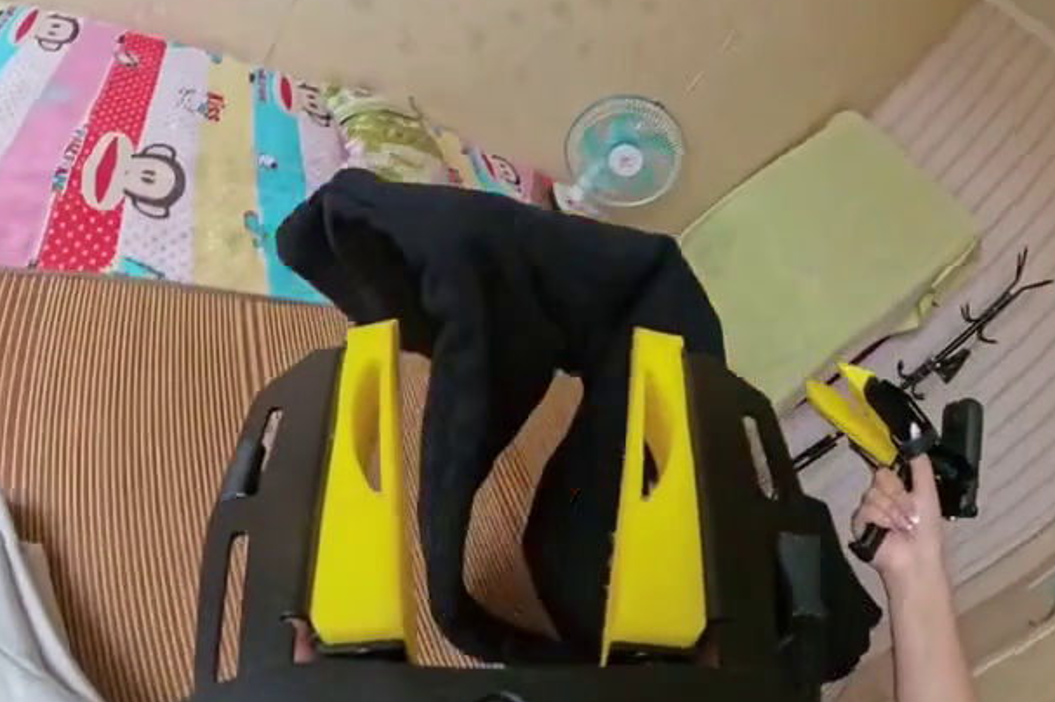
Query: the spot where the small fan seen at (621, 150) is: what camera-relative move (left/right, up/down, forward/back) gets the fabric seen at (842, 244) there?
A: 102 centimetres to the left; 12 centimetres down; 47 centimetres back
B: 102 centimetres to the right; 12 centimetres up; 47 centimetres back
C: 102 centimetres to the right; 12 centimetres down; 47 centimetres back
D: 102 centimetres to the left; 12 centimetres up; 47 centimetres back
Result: D
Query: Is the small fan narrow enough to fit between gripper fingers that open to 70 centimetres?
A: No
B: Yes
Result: B
